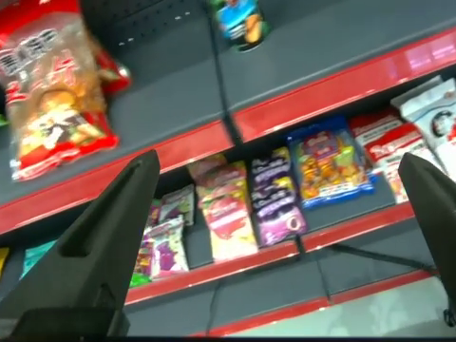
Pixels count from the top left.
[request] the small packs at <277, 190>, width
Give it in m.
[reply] About 0.121 meters
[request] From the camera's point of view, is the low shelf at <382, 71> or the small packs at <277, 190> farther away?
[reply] The small packs
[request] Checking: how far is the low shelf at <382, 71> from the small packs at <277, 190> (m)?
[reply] About 0.456 meters
